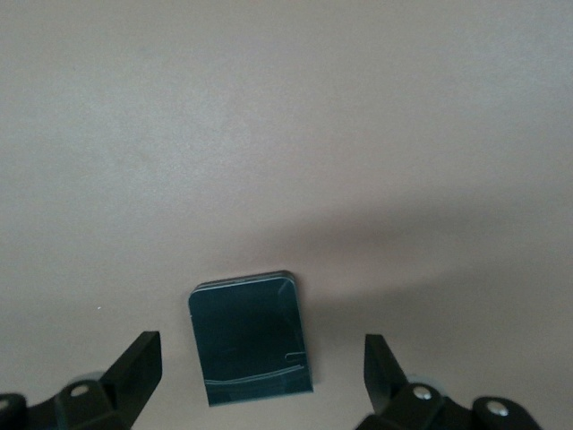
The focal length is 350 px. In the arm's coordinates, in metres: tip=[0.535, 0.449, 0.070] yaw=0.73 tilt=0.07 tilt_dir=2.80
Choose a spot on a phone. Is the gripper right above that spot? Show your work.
Phone: at (250, 339)
Spot straight below the gripper: (274, 302)
Error right in the picture ≈ -0.016 m
Error up in the picture ≈ -0.024 m
Picture right, in the arm's axes = (cos(yaw), sin(yaw)) = (cos(0.73), sin(0.73)) = (0.745, 0.667)
Picture up, in the arm's axes = (-sin(yaw), cos(yaw)) = (-0.667, 0.745)
Move = error right × picture right + error up × picture up = -0.016 × (0.745, 0.667) + (-0.024) × (-0.667, 0.745) = (0.004, -0.029) m
Goal = tip + move = (0.535, 0.449) + (0.004, -0.029) = (0.539, 0.420) m
Length of the move = √(0.004² + (-0.029)²) = 0.029 m
Lined up (within 0.02 m)? 0.029 ≥ 0.02, so no
